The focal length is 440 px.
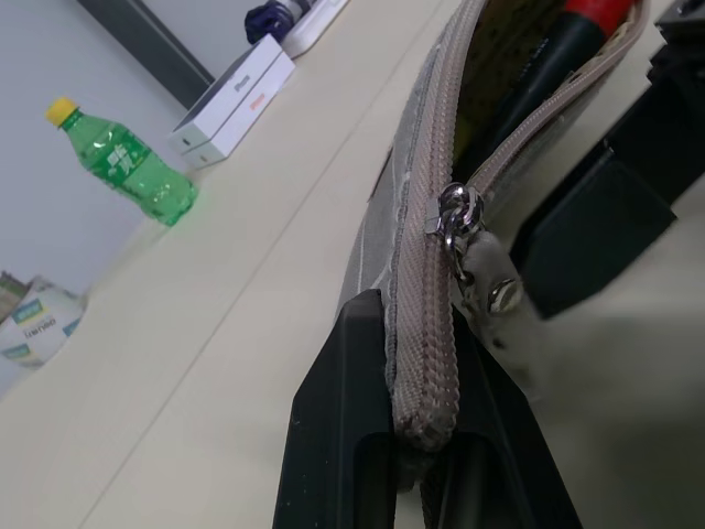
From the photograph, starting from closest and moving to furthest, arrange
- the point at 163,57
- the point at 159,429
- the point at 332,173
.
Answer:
the point at 159,429, the point at 332,173, the point at 163,57

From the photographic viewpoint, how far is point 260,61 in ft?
1.820

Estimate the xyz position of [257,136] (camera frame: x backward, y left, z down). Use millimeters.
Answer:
(-501, 108, -150)

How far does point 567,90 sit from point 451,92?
1.29 inches

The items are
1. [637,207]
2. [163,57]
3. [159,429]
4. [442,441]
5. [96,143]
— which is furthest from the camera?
[163,57]

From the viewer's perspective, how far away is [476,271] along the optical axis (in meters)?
0.071

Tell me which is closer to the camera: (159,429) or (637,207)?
(637,207)

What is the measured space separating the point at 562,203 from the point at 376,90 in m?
0.286

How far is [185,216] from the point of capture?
48.1cm

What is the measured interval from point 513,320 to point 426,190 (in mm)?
30

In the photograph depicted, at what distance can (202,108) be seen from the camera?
20.38 inches

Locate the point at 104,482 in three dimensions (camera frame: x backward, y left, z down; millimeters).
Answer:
(-247, 142, 125)

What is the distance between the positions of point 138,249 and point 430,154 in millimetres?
519

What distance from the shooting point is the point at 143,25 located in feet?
2.595

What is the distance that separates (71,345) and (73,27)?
0.634 metres

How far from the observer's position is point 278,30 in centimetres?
58.5

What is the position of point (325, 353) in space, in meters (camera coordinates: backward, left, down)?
(-0.070, 0.004, 0.014)

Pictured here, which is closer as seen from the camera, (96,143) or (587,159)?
(587,159)

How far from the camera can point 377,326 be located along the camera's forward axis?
0.237ft

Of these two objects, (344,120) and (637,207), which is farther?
(344,120)

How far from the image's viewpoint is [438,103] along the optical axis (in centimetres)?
8.6

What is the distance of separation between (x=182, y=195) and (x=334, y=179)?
0.253m

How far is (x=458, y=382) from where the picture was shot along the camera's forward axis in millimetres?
60
